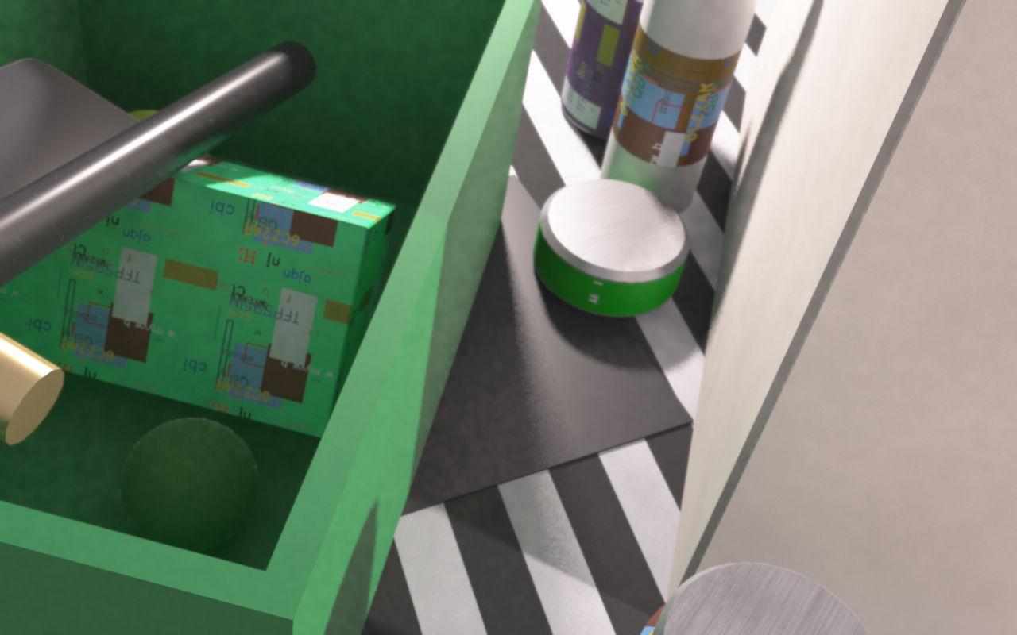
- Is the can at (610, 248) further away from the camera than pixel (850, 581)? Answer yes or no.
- Yes
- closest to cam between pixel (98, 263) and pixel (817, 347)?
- Pixel (817, 347)
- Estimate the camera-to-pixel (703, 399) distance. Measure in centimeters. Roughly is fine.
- 61 cm
